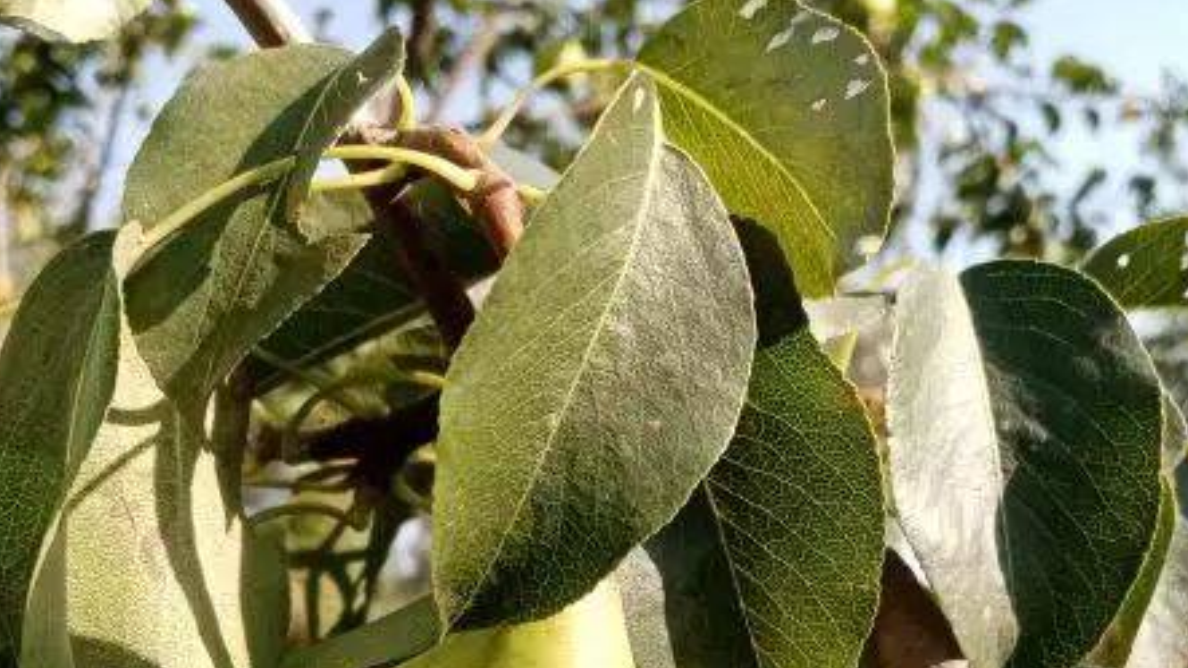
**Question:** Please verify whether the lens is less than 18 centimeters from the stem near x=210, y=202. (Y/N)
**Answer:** N

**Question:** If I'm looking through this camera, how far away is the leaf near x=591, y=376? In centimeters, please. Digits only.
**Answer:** 36.5

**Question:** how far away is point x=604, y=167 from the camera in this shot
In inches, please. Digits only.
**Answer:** 15.1

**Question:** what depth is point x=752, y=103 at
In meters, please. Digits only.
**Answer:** 0.433

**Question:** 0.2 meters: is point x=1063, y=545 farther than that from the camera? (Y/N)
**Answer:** Y

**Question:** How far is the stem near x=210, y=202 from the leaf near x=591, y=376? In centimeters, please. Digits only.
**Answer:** 8.0

